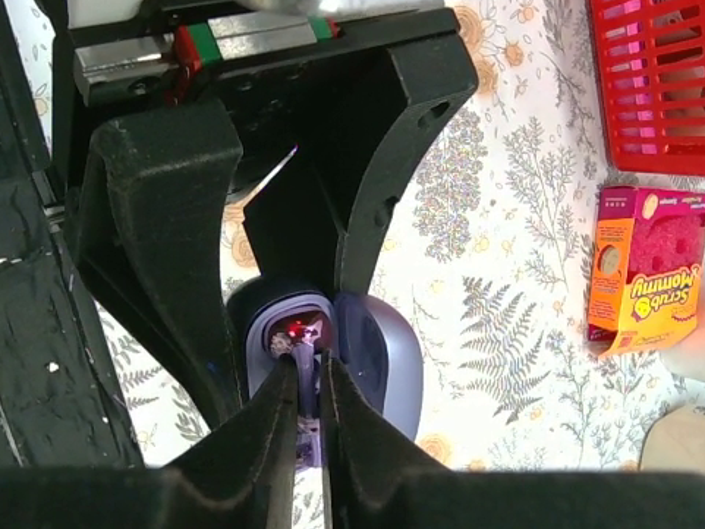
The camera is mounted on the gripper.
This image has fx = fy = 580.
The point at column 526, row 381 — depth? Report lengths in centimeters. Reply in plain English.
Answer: From the viewpoint of this photo, the point at column 526, row 381 is 56 cm away.
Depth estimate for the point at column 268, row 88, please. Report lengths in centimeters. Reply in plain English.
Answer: The point at column 268, row 88 appears at a camera distance of 11 cm.
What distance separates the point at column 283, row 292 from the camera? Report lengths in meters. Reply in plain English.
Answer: From where the picture was taken, the point at column 283, row 292 is about 0.15 m away.
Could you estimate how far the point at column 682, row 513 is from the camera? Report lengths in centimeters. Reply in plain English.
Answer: From the viewpoint of this photo, the point at column 682, row 513 is 3 cm away.
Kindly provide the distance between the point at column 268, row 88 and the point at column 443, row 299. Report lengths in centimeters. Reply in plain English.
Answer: The point at column 443, row 299 lies at a distance from the point at column 268, row 88 of about 42 cm.
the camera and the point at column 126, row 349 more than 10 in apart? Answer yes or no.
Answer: Yes.
